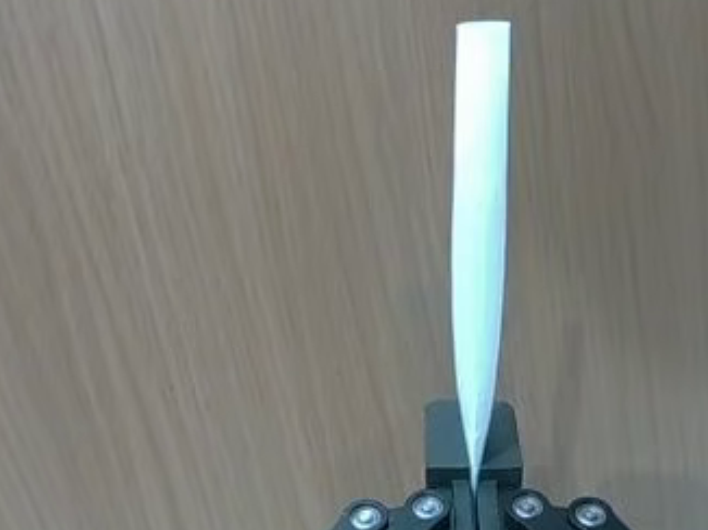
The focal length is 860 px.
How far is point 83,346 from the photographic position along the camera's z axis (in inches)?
11.41

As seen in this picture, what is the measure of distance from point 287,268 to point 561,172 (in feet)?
0.361

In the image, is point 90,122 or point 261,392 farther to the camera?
point 261,392

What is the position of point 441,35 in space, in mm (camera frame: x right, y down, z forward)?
(31, -80, 296)

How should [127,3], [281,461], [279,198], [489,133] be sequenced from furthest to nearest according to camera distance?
1. [281,461]
2. [279,198]
3. [127,3]
4. [489,133]

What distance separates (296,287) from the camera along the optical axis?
30.4cm

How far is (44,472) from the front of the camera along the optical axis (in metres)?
0.296

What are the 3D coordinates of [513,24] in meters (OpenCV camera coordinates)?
(0.058, -0.087, 0.302)

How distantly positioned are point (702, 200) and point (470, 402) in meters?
0.222

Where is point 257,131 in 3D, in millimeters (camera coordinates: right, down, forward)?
(-32, -44, 287)

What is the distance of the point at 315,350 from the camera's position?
1.022ft

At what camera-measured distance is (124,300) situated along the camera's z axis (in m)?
0.289

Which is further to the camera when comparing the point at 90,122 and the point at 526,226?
the point at 526,226

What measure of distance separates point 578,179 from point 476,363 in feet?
0.598

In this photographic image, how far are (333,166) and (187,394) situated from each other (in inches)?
3.67

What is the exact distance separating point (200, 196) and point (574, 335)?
157mm

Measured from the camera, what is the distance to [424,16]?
293 mm

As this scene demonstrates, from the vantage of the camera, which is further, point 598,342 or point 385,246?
point 598,342

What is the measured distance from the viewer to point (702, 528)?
384mm

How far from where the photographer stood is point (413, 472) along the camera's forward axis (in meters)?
0.334

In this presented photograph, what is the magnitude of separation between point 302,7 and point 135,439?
6.16 inches

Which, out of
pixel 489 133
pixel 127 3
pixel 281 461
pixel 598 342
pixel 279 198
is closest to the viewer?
pixel 489 133

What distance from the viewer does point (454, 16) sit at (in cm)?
29.6
